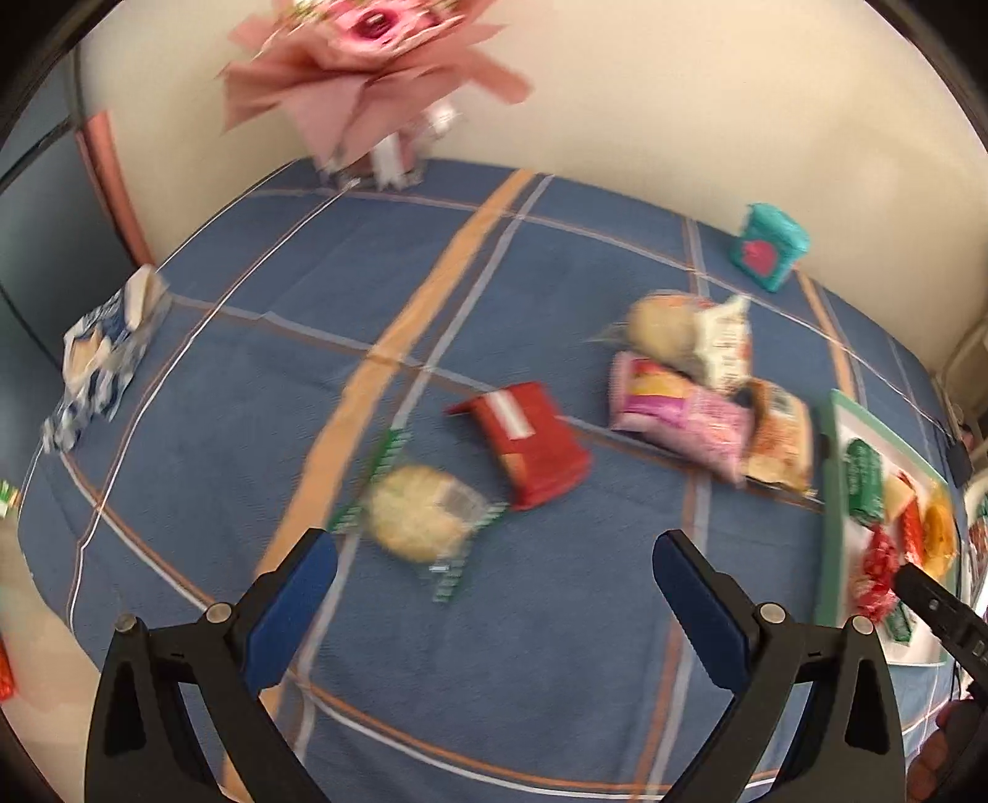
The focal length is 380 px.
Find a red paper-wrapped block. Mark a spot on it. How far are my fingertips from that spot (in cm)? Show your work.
Where the fingertips would meet: at (491, 523), depth ≈ 13.1 cm
Red paper-wrapped block: at (540, 453), depth ≈ 20.1 cm
Forward = object depth − fingertip depth = 20.1 − 13.1 = 7.0 cm
Right of the fingertips ≈ 2.6 cm
Down from the fingertips ≈ -2.0 cm
Straight-line distance = √(forward² + right² + down²) = √(7.0² + 2.6² + (-2.0)²) = 7.7 cm
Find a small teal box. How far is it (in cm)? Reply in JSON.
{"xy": [770, 243], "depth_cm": 30.8}
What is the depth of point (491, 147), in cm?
44.6
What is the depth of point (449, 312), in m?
0.281
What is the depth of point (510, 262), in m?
0.318
